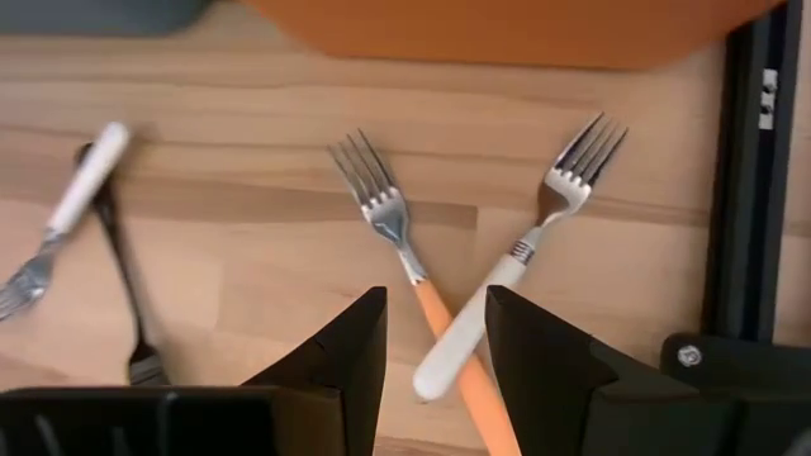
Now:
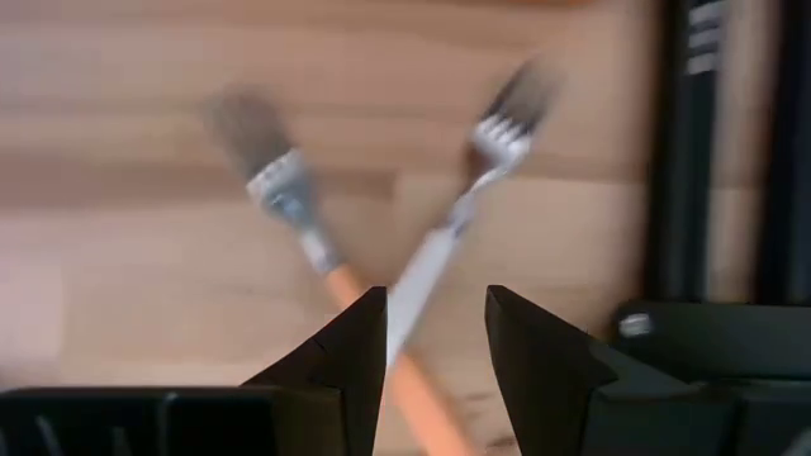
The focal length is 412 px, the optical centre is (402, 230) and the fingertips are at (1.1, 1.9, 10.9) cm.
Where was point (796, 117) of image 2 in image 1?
out of view
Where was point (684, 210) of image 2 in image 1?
[744, 254]
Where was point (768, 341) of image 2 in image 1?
out of view
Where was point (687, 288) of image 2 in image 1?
[746, 328]
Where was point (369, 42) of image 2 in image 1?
[464, 101]
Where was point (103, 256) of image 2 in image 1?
[250, 257]
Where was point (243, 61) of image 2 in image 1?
[364, 114]
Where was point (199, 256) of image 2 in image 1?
[320, 264]
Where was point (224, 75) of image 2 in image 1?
[349, 124]
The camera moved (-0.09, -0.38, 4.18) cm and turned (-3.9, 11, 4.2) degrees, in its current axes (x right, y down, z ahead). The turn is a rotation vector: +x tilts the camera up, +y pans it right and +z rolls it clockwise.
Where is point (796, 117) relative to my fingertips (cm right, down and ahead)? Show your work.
Same point in image 1: out of view, so can't triangulate
Depth ≈ 17.5 cm
Right of the camera ≈ 16.9 cm
Down from the camera ≈ -4.9 cm
Offset = (right, down, depth) - fingertips = (16.9, -4.9, 17.5) - (1.1, 1.9, 10.9) = (15.8, -6.8, 6.6) cm
Would the fingertips close on that exact spot? no
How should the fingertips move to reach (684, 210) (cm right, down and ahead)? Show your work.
Same point in image 1: (744, 254)
Lens distortion: small
With the camera's turn undone = (744, 254) rotated by (3.9, -11, -4.2) degrees = (627, 205)
Disparity in x = 627 - 684 = -57 px
Pixels from centre = 627 - 402 = 225 px
Depth = (focal length * move right - pixels from centre * move ahead) / disparity = (412 * (-0.09) - 225 * 4.18) / (-57) = (-37.08 - 940.5) / (-57) = -977.58 / (-57) = 17.2 cm
Right of the camera ≈ 12.0 cm
Down from the camera ≈ -0.8 cm
Offset = (right, down, depth) - fingertips = (12.0, -0.8, 17.2) - (1.1, 1.9, 10.9) = (10.9, -2.7, 6.3) cm
Would the fingertips close on that exact spot? no
